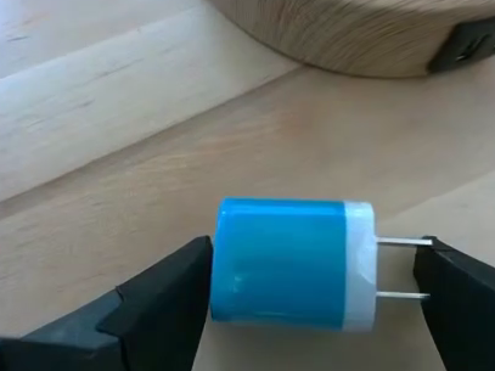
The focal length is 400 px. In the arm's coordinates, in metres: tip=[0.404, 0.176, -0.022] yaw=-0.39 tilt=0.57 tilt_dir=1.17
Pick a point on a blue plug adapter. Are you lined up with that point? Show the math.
Blue plug adapter: at (292, 264)
Spot straight below the gripper: (313, 253)
Gap right in the image ≈ -0.007 m
Gap up in the image ≈ -0.004 m
Image right, in the arm's axes = (cos(yaw), sin(yaw)) = (cos(-0.39), sin(-0.39)) = (0.925, -0.380)
Image up, in the arm's axes = (-sin(yaw), cos(yaw)) = (0.380, 0.925)
Move = gap right × image right + gap up × image up = -0.007 × (0.925, -0.380) + (-0.004) × (0.380, 0.925) = (-0.008, -0.001) m
Target = tip + move = (0.404, 0.176) + (-0.008, -0.001) = (0.396, 0.175) m
Distance to move = √((-0.008)² + (-0.001)²) = 0.008 m
Lined up (within 0.02 m)? 0.008 < 0.02, so yes
